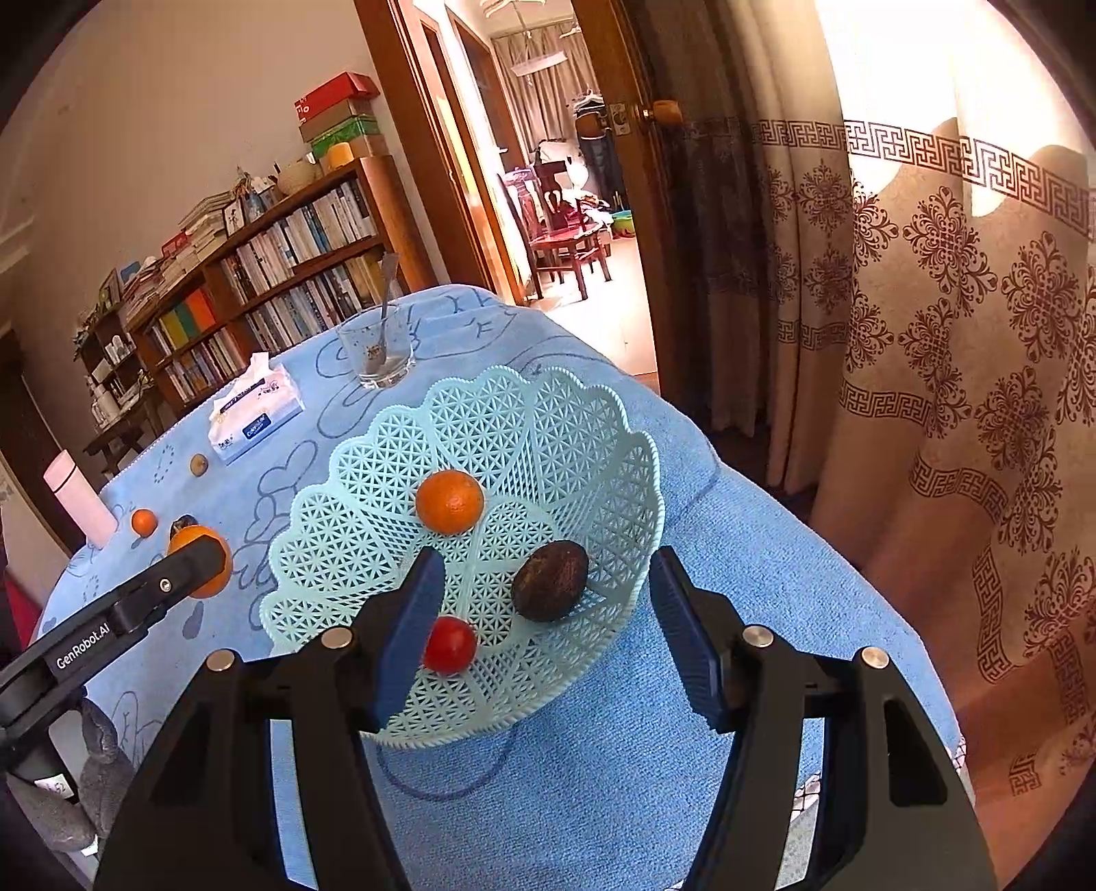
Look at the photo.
(1) Is the dark fruit at (546,589) narrow enough for the jaws at an opening of 2 cm?
Solution: no
(2) Hey, the place where the dark fruit at (546,589) is: how would the orange at (451,496) have to move to get there, in the camera's left/right, up/down and forward/back?
Solution: right: 5.2 cm; down: 3.3 cm; back: 5.6 cm
